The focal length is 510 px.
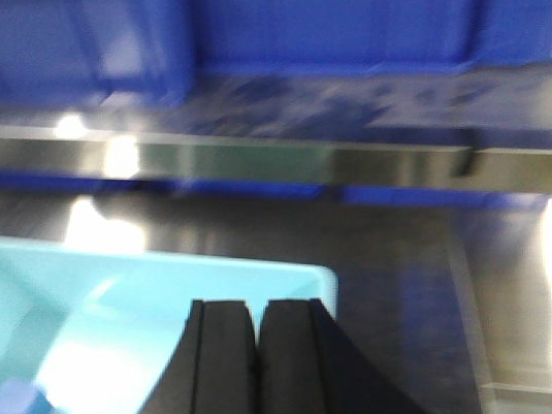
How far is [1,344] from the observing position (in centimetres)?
47.0

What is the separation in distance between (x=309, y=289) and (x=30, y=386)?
0.238 metres

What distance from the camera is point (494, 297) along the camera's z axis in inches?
38.68

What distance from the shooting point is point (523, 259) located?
3.455ft

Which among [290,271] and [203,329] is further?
[290,271]

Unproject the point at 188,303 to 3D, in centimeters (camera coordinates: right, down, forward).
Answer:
(-7.9, 8.6, 45.9)

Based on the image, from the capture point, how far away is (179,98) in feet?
1.966

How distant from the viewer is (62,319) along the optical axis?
1.618ft

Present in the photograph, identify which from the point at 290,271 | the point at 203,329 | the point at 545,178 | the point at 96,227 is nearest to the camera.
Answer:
the point at 203,329

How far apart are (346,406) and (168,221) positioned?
0.528m

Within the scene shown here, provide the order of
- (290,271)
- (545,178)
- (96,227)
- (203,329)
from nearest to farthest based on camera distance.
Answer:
(203,329) < (290,271) < (545,178) < (96,227)

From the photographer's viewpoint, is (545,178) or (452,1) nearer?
(545,178)

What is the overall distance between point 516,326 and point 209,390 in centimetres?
98.6

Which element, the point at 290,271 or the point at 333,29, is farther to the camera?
the point at 333,29

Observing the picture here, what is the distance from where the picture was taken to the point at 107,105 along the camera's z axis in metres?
0.596

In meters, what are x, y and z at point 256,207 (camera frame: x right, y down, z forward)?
(-0.023, 0.000, 0.601)

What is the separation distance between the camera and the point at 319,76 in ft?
2.114

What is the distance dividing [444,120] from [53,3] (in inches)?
16.88

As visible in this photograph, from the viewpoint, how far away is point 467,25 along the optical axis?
61.2cm

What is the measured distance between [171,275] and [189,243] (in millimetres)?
129

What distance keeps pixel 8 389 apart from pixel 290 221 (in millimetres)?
318

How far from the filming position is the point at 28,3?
52.4cm

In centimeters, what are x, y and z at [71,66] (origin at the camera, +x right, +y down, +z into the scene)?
(-23.3, -16.1, 57.4)
